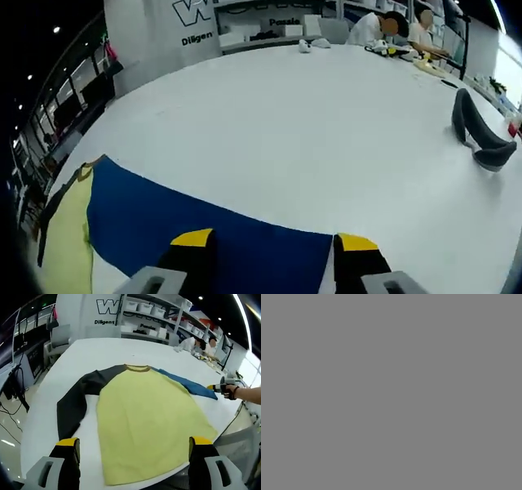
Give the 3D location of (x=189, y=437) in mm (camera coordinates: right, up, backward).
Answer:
(163, -125, -209)

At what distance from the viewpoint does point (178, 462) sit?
0.156 meters

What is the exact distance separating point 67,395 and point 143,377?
0.290 metres

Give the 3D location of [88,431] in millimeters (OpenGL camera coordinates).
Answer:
(-96, -89, -194)

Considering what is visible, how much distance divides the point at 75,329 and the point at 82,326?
0.659ft

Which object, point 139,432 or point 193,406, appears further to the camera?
point 193,406

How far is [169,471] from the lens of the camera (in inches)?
5.56

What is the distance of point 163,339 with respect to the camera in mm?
2148

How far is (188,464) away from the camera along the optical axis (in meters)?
0.150

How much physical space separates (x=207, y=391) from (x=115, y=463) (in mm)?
539

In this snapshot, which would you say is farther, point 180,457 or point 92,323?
point 92,323

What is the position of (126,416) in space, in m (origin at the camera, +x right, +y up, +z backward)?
(-0.009, -0.063, -0.240)

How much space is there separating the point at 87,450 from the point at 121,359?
1.514 feet

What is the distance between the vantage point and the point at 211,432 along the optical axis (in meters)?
0.221

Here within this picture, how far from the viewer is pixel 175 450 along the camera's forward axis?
0.181 meters

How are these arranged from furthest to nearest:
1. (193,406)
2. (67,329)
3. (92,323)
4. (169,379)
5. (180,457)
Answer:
(92,323) > (67,329) > (169,379) > (193,406) > (180,457)

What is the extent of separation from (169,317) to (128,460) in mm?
3131

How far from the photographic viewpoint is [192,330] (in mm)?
2191

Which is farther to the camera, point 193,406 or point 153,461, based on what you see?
point 193,406

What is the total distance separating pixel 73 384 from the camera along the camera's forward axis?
28.0 cm

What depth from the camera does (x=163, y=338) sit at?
217.8cm

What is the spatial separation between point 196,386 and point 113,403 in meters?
0.420

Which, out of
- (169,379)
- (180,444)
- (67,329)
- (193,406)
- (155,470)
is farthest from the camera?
(67,329)
